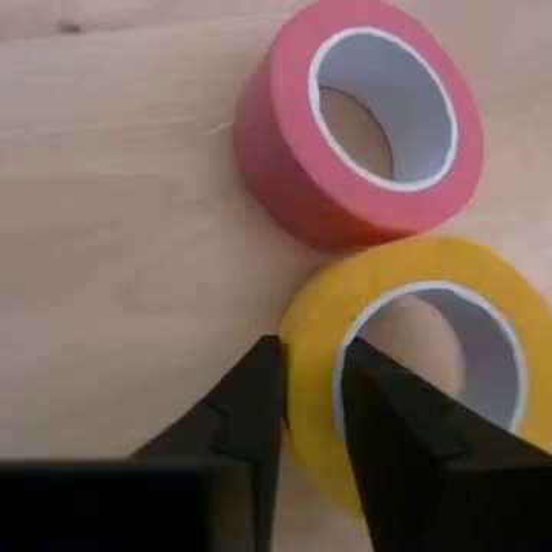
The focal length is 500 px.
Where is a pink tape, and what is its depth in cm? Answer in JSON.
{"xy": [362, 124], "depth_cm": 14.1}
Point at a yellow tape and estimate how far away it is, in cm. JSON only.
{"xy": [439, 368], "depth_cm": 13.6}
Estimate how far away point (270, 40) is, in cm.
13.5
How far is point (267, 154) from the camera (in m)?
0.111
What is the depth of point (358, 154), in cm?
13.9
